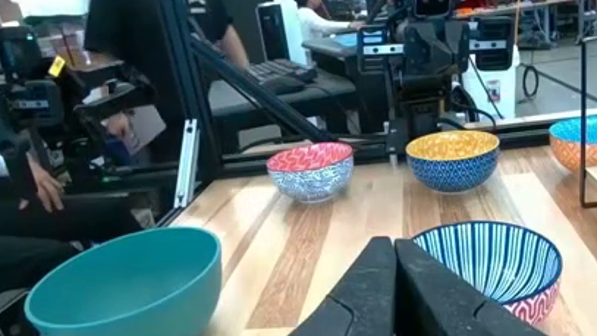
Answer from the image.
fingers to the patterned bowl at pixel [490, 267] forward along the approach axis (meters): 0.251
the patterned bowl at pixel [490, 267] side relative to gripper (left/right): right
